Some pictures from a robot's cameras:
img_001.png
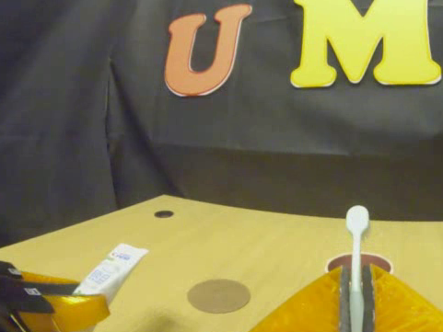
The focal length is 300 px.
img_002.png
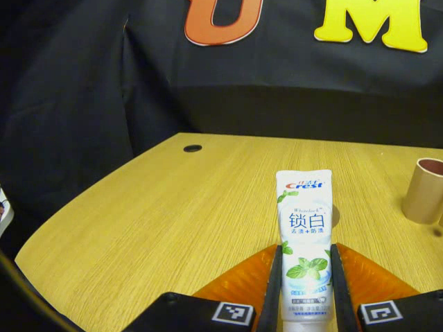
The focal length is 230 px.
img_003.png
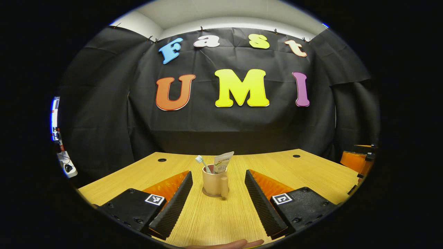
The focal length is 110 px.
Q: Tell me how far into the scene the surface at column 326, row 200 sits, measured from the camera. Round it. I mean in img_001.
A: 0.67 metres
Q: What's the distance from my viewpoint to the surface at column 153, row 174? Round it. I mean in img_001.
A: 1.03 metres
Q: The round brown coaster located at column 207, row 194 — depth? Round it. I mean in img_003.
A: 0.28 metres
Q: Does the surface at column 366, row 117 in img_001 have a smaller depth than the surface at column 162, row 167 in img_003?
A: no
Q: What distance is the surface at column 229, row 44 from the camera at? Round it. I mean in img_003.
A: 0.66 metres
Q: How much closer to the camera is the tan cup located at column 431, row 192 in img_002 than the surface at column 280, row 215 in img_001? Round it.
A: 0.54 metres
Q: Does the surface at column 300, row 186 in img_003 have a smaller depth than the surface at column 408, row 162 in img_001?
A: yes
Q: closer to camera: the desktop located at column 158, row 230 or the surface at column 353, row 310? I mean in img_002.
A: the surface at column 353, row 310
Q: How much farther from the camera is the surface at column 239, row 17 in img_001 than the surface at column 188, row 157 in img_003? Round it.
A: 0.12 metres
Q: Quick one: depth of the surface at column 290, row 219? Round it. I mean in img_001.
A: 0.70 metres
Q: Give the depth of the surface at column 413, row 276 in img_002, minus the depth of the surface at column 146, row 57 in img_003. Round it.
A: -0.45 metres
